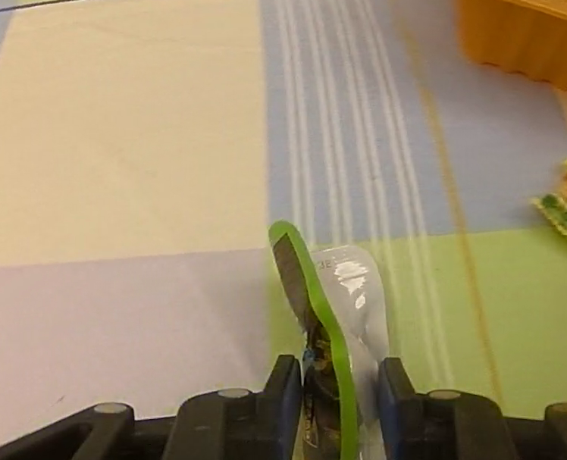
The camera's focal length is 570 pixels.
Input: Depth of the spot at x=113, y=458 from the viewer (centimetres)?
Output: 8.3 cm.
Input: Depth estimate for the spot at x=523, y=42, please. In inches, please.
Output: 9.4 in.
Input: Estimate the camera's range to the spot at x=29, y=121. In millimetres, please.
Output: 250 mm.
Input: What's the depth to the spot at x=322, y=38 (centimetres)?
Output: 27.8 cm.
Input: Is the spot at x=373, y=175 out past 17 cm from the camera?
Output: Yes.
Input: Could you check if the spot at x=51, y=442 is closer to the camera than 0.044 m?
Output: No.
